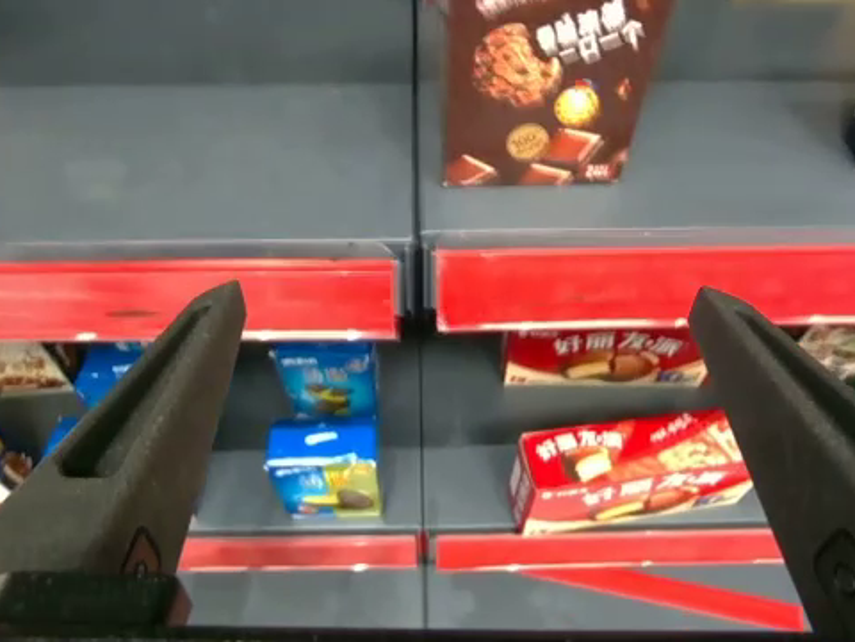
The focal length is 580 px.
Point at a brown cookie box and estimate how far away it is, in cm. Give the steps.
Location: (547, 81)
Opposite edges: (447, 93), (642, 93)
Apparent size = 642 - 447 = 195 px
True size ≈ 9.4 cm
Depth = focal length · true size / apparent size = 580 · 9.4 / 195 = 28.0 cm
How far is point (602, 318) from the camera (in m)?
0.315
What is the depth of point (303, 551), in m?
0.655
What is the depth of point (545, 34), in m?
0.246
